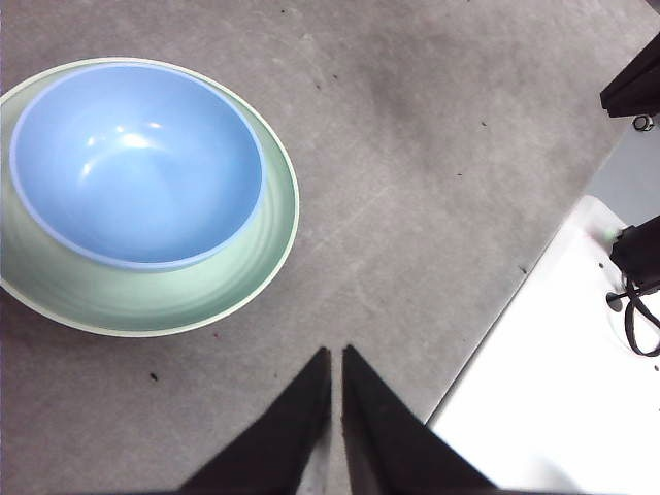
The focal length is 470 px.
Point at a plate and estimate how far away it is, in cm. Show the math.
Pixel: (156, 299)
Endpoints: (149, 60), (149, 336)
Span in pixels = 336 − 60 = 276 px
True span ≈ 15.9 cm
Distance from the camera = focal length × true span ÷ span in pixels = 470 × 15.9 ÷ 276 = 27.1 cm
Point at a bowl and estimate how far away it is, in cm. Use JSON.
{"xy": [135, 159], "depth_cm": 29.7}
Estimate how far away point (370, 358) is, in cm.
34.1
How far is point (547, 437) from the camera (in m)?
0.370
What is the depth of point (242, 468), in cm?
7.1
